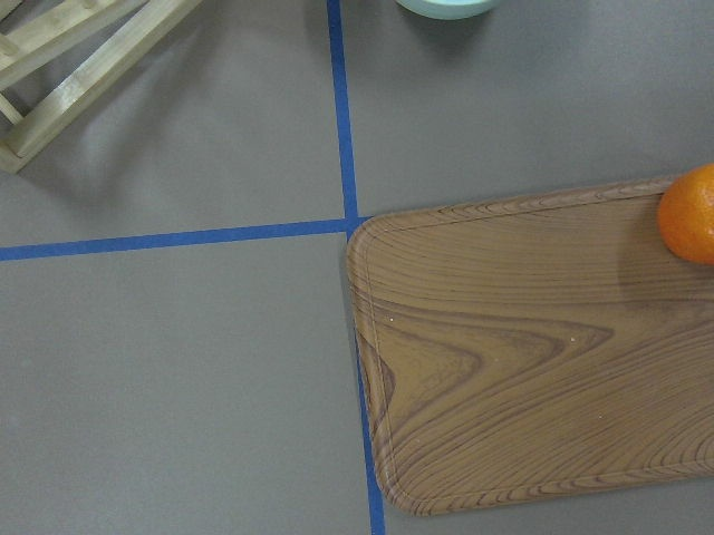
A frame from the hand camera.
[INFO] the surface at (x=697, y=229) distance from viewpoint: 33.4 centimeters.
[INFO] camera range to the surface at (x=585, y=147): 39.5 centimeters.
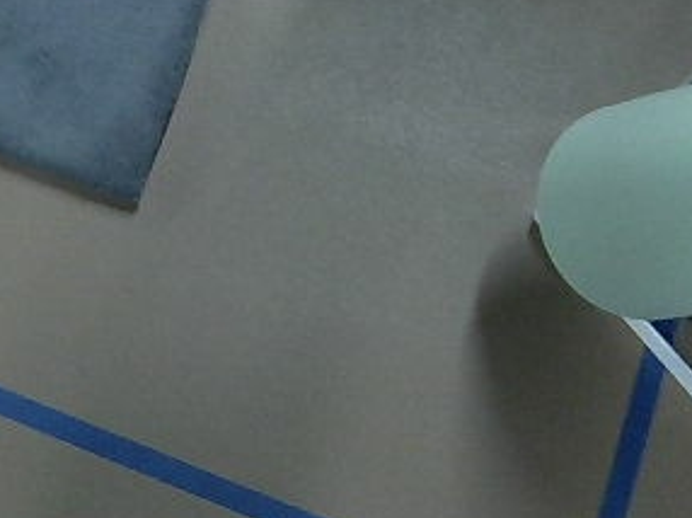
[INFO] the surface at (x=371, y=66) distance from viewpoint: 47.1 centimeters.
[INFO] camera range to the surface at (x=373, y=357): 44.1 centimeters.
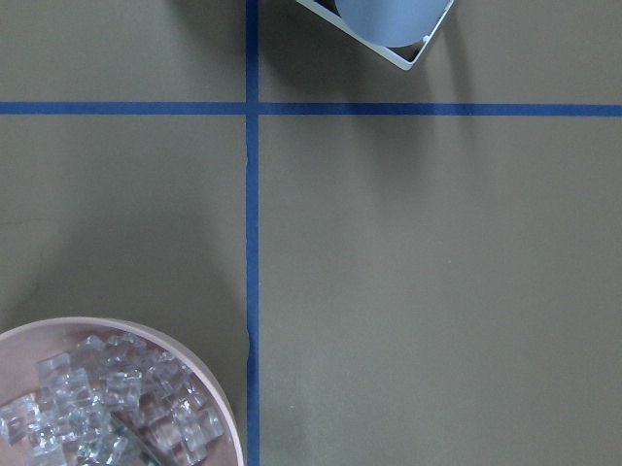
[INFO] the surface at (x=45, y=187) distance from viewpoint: 36.0 centimeters.
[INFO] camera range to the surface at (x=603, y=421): 38.4 centimeters.
